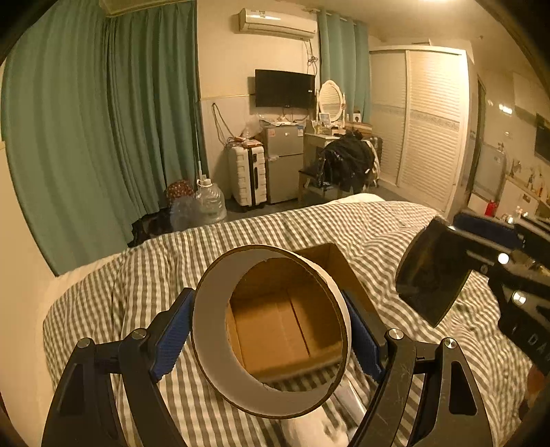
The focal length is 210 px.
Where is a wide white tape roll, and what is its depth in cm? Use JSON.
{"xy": [210, 340], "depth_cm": 10.4}
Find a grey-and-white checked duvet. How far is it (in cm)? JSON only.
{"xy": [144, 275], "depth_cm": 37.6}
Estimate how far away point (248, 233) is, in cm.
56.7
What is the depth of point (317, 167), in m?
1.479
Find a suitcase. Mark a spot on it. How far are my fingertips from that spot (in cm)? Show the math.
Where the fingertips would meet: pixel (266, 290), depth ≈ 13.1 cm
Suitcase: pixel (248, 175), depth ≈ 190.6 cm
Forward = object depth - fingertip depth = 190.6 - 13.1 = 177.5 cm
Right of the fingertips ≈ -17.2 cm
Down from the fingertips ≈ -58.5 cm
Distance = √(forward² + right² + down²) = √(177.5² + (-17.2)² + (-58.5)²) = 187.7 cm
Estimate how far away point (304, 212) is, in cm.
63.3
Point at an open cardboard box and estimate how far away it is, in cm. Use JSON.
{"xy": [330, 261], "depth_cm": 40.7}
